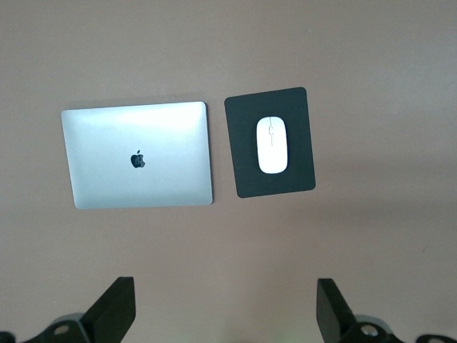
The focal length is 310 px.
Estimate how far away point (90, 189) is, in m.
0.666
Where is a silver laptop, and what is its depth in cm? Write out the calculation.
Position in the image: (134, 155)
Edge pixels: (68, 161), (209, 152)
Span in pixels = sqrt((209 - 68)^2 + (161 - 152)^2) = 141 px
Real span ≈ 30.4 cm
Depth = focal length * real span / span in pixels = 310 * 30.4 / 141 = 66.8 cm
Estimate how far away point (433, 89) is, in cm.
60.0
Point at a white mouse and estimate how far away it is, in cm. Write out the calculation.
Position in the image: (271, 135)
Edge pixels: (270, 117), (273, 173)
Span in pixels = sqrt((273 - 270)^2 + (173 - 117)^2) = 56 px
Real span ≈ 11.1 cm
Depth = focal length * real span / span in pixels = 310 * 11.1 / 56 = 61.4 cm
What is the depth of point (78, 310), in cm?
72.2
